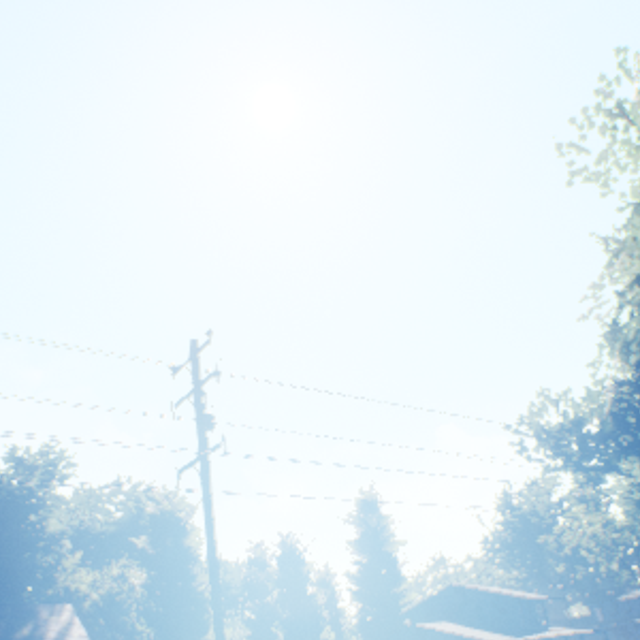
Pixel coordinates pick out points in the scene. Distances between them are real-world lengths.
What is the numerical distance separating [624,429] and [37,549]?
4788cm

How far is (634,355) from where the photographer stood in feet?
78.6

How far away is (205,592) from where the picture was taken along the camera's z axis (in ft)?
130

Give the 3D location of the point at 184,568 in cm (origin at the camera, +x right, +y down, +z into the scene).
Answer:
(-830, 1526, 3902)

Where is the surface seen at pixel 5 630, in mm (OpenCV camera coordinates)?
(-21572, 21239, 42486)

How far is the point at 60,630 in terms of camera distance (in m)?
44.2

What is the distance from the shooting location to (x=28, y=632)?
43.0 meters

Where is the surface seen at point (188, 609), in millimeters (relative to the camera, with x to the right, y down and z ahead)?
(-7907, 17403, 37899)

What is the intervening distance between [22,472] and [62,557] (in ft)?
41.2

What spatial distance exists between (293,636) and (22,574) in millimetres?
23476

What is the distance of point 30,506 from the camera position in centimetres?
5633

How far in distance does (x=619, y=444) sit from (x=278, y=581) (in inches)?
1480

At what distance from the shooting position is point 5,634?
138 ft

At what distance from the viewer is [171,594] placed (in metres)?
37.2

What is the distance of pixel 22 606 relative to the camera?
45.8 m

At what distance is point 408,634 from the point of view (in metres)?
51.0
